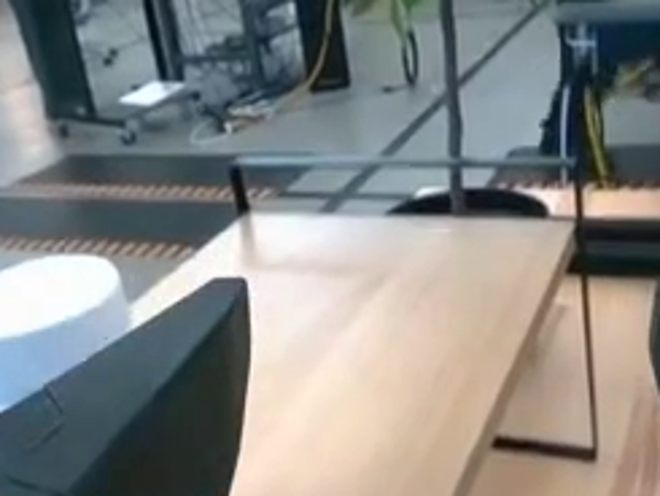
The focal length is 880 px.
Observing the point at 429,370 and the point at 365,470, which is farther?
the point at 429,370

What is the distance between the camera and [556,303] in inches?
25.73

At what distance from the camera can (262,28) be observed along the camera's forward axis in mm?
4655

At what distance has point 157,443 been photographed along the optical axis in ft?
0.251

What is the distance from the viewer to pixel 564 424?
1.725 feet

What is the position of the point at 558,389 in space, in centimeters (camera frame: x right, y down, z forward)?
(14.7, 8.9, 56.0)

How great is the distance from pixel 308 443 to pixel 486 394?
0.066 m

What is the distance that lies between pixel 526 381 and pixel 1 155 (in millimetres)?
4238

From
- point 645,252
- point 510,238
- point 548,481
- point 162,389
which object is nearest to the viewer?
point 162,389

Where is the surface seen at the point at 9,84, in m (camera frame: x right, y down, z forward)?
(-2.005, -1.028, 5.494)

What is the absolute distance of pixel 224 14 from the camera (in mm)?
4904

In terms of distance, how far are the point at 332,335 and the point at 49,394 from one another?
0.300 meters

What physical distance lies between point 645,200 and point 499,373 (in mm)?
500

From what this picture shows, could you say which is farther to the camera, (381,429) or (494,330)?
(494,330)

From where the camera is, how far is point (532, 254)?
0.415 meters

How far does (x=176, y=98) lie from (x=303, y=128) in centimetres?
84.7

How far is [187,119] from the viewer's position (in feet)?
14.564

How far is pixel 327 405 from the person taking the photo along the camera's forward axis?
32.8cm

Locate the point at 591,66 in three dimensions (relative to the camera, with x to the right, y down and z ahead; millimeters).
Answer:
(314, -218, 1016)

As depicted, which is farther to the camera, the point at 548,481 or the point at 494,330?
the point at 548,481

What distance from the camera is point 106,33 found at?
500.1 cm

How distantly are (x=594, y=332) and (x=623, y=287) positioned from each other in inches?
2.68

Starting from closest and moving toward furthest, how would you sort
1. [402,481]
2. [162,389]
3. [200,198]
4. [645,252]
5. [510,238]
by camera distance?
1. [162,389]
2. [402,481]
3. [510,238]
4. [645,252]
5. [200,198]
